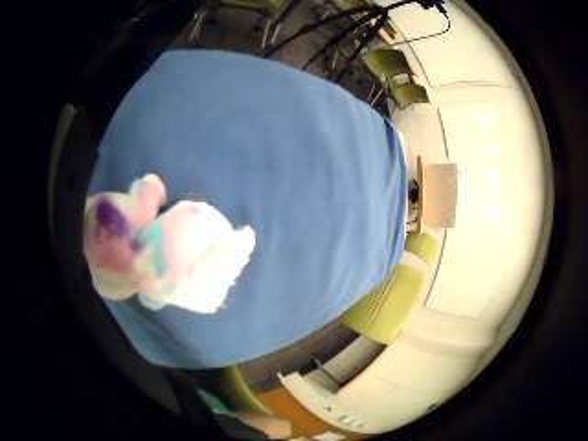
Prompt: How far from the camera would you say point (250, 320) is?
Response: 143 mm

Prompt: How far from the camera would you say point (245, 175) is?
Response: 134 mm

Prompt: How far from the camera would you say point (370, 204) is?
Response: 251 mm

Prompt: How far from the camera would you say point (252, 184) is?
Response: 139 mm

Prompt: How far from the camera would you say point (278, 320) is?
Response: 165 mm

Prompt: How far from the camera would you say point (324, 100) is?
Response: 174 mm

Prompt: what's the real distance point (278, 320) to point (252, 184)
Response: 187 mm

